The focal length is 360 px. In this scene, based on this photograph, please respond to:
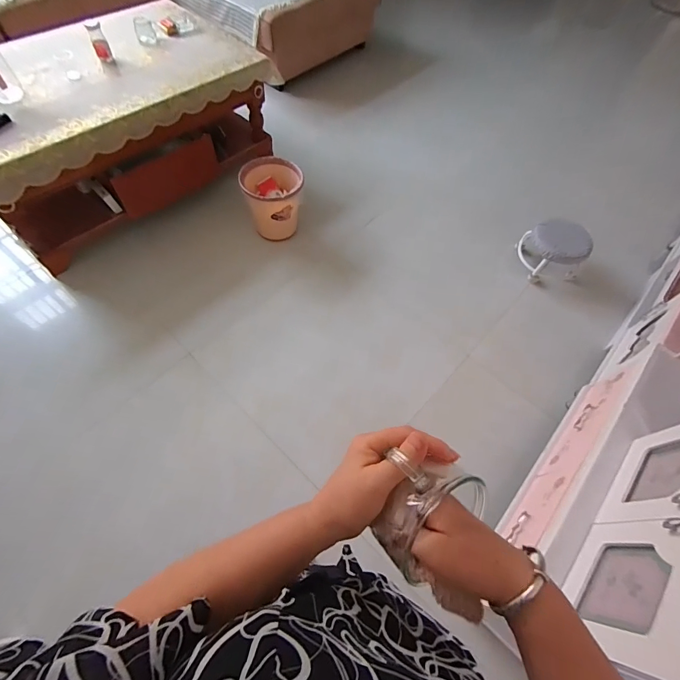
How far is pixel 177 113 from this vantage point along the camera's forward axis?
1.510 meters

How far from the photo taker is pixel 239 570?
0.934 feet

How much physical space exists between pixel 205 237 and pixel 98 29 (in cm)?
88.2

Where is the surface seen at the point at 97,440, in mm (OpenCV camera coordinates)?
(-941, 391, 1399)

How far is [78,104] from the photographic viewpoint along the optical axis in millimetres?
1365

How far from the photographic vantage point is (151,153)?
161.4cm

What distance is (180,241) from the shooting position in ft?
5.563

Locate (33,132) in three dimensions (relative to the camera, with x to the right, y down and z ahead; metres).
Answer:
(-1.099, -0.745, 1.295)

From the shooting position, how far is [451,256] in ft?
6.766

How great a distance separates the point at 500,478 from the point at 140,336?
1.569 meters

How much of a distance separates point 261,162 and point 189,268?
584 millimetres

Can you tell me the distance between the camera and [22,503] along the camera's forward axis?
125.2 centimetres

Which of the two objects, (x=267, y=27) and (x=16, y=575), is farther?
(x=267, y=27)

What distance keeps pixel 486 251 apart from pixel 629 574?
173.3cm

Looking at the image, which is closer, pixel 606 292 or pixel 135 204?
pixel 135 204

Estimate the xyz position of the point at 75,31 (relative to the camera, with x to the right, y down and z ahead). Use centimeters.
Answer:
(-105.1, -122.7, 143.8)

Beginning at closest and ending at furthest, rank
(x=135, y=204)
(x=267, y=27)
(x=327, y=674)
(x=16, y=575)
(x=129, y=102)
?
(x=327, y=674) < (x=16, y=575) < (x=129, y=102) < (x=135, y=204) < (x=267, y=27)

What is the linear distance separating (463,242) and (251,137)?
1325 millimetres

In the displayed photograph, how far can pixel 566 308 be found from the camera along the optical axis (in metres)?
1.807

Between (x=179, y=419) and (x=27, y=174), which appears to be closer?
(x=27, y=174)

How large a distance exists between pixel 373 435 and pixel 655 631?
574 mm

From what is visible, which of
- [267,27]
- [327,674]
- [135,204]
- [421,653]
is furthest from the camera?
[267,27]

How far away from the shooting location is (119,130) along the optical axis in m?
1.374
